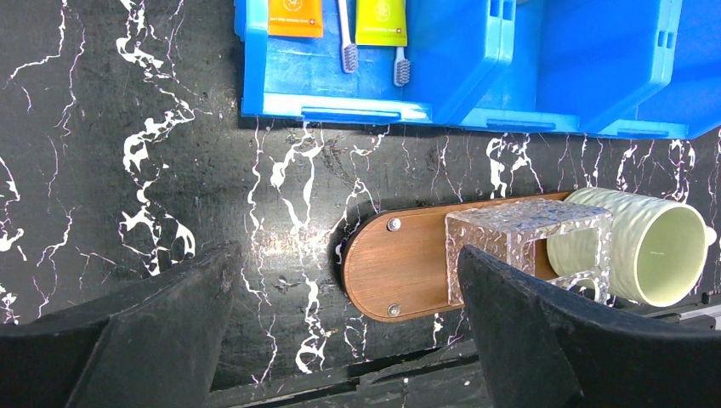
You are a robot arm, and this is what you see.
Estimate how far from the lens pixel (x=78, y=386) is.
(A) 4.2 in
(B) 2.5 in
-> (B) 2.5 in
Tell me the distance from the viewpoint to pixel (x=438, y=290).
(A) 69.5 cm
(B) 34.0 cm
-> (B) 34.0 cm
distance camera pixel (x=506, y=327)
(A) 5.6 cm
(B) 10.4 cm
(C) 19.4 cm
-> (B) 10.4 cm
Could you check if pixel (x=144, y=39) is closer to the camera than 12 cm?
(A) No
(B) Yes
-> (A) No
